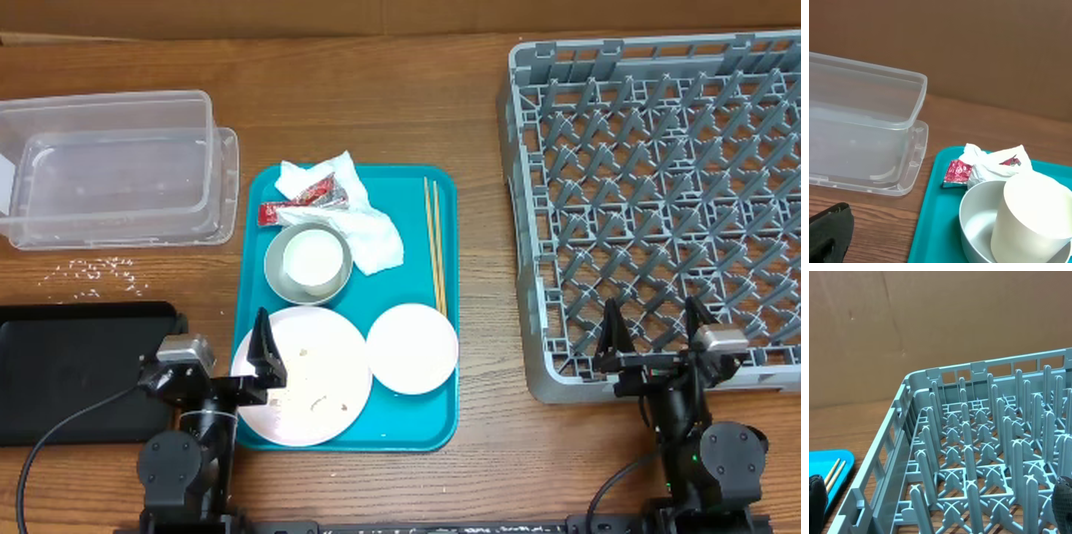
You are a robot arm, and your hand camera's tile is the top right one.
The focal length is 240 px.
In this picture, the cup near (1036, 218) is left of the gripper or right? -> Right
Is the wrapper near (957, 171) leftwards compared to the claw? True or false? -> True
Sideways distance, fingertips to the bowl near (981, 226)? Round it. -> 2 cm to the right
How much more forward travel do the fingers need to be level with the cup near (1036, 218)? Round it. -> 8 cm
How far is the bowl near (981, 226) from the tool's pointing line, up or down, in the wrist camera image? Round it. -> 15 cm down
